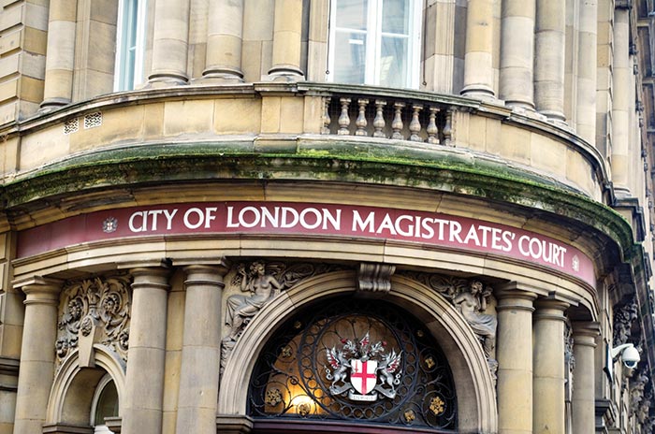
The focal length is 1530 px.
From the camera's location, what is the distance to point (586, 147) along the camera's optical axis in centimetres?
2392

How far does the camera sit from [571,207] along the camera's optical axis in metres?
22.2

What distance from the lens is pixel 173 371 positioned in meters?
21.1

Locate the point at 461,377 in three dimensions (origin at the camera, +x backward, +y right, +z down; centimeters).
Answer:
(-2177, 191, 228)

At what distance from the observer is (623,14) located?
3127cm

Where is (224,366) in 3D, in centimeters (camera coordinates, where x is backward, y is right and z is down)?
(-2095, -141, 204)

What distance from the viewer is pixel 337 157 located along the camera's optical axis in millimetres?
20625

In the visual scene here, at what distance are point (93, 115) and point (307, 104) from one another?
3.35m

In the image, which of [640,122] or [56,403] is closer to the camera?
[56,403]

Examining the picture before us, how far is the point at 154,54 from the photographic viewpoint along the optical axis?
22.4 metres

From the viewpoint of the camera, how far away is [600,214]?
22.8m

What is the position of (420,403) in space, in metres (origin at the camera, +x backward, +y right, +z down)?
(-21.89, 1.33, 2.67)

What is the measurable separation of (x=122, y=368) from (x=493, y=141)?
6.27m

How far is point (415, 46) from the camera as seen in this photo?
2308 cm

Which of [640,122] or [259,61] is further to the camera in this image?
[640,122]

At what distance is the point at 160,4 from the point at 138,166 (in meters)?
2.93

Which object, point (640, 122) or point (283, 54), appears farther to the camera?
point (640, 122)

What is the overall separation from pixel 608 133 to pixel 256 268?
9.36 m

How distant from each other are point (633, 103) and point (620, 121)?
3.72 meters

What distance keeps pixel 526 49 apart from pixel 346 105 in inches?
131

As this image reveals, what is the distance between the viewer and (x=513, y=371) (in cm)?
2162
